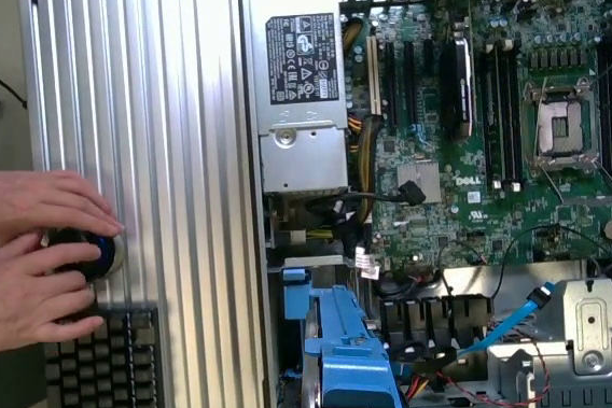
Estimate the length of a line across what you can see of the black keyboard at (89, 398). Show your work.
Physical size ≈ 12.2 cm
Endpoints: (49, 401), (161, 393)
Size in the image = √((161 - 49)² + (401 - 393)²) = 112 px
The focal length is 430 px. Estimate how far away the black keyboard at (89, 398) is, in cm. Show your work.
Depth = focal length × physical size / size in the image = 430 × 12.2 / 112 = 46.8 cm
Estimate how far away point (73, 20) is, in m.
0.484
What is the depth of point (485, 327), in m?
0.389
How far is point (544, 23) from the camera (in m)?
0.448
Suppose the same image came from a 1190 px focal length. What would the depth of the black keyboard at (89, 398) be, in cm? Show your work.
Depth = focal length × physical size / size in the image = 1190 × 12.2 / 112 = 129.6 cm
